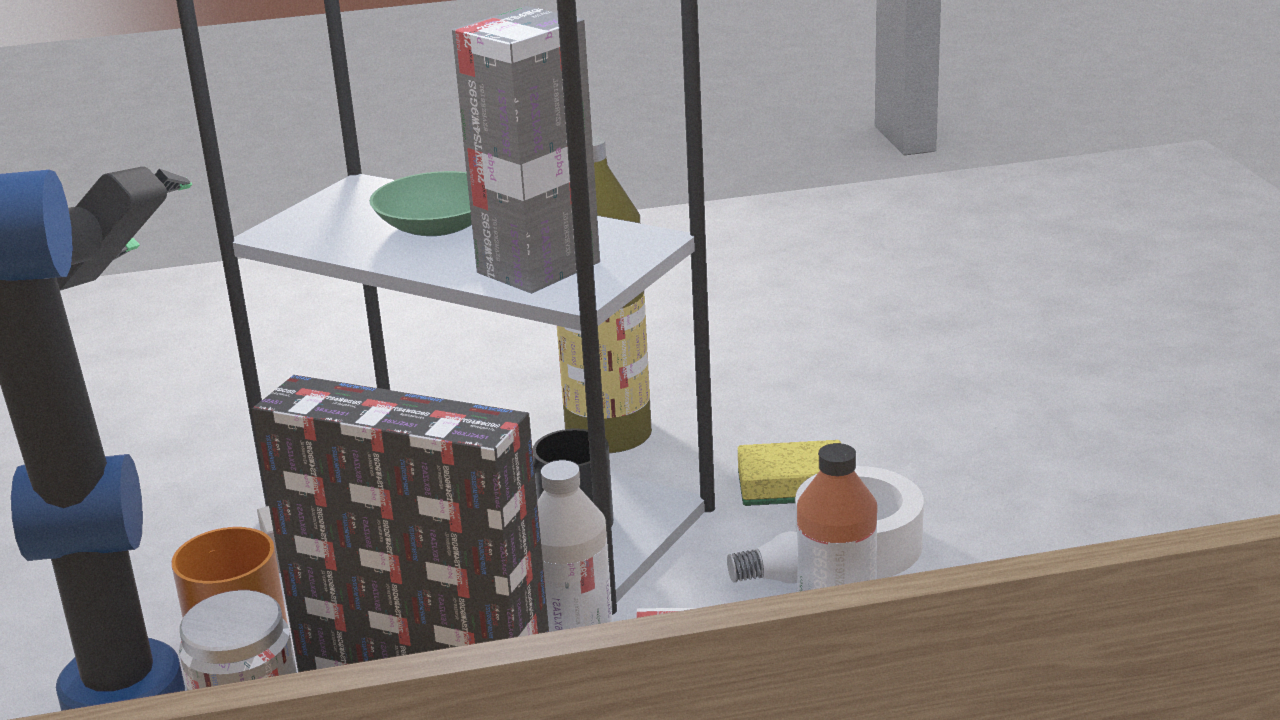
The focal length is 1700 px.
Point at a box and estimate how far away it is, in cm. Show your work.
Position in the image: (520, 147)
Endpoints: (504, 13), (524, 290)
Size in pixels = sqrt((524 - 504)**2 + (290 - 13)**2) = 278 px
Actual size ~ 21.9 cm
Depth = focal length * actual size / size in pixels = 1700 * 21.9 / 278 = 133.9 cm
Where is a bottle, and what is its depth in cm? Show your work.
Position in the image: (836, 524)
Endpoints: (797, 517), (876, 517)
Size in pixels = 876 - 797 = 79 px
Actual size ~ 6.3 cm
Depth = focal length * actual size / size in pixels = 1700 * 6.3 / 79 = 135.6 cm
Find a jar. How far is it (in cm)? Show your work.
Position in the image: (234, 640)
Endpoints: (180, 645), (288, 628)
Size in pixels = sqrt((288 - 180)**2 + (645 - 628)**2) = 109 px
Actual size ~ 7.7 cm
Depth = focal length * actual size / size in pixels = 1700 * 7.7 / 109 = 120.1 cm
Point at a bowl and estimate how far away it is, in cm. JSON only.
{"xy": [425, 203], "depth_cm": 153.4}
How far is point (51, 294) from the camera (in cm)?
116.5
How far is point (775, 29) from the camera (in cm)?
526.9
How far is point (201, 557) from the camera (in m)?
1.392
